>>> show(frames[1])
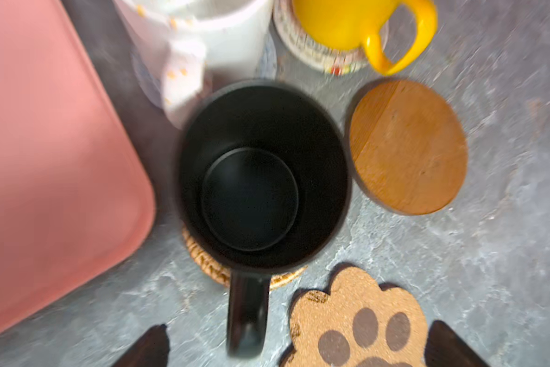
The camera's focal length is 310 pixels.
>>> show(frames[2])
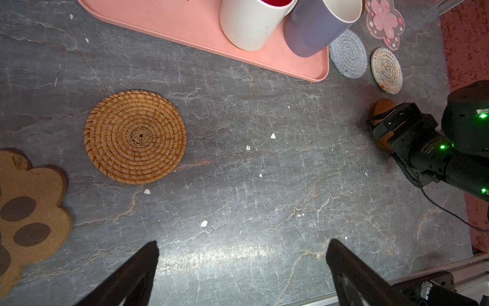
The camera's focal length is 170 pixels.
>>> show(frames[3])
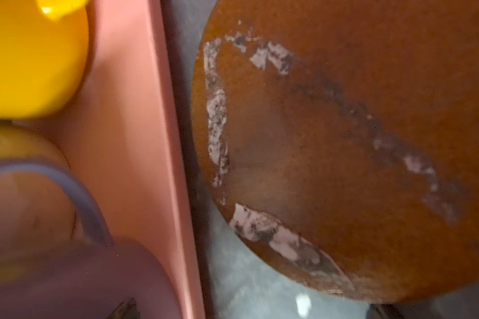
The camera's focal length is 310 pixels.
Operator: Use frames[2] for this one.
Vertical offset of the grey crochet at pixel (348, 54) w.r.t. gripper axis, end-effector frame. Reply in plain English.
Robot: Measured in the wrist cam image, the grey crochet at pixel (348, 54)'s vertical distance from the end effector's aim line is 97 mm up.
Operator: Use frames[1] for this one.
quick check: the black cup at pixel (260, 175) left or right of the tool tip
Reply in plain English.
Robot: To bring the tool in line with the black cup at pixel (260, 175), nudge it left.
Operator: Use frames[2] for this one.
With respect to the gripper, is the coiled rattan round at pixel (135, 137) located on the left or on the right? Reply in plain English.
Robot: To bring the tool in line with the coiled rattan round at pixel (135, 137), nudge it left.
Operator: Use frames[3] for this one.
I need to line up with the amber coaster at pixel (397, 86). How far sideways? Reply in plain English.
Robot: Taken left-right from the claw, the amber coaster at pixel (397, 86) is located 39 mm right.
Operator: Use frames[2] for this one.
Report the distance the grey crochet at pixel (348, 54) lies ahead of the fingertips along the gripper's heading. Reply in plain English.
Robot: Counting only the direction the gripper points, the grey crochet at pixel (348, 54) is ahead of the jaw tips by 343 mm.
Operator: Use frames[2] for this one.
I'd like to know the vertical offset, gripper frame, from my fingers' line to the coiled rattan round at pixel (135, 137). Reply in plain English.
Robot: Relative to where the jaws point in the wrist view, the coiled rattan round at pixel (135, 137) is 10 mm up.
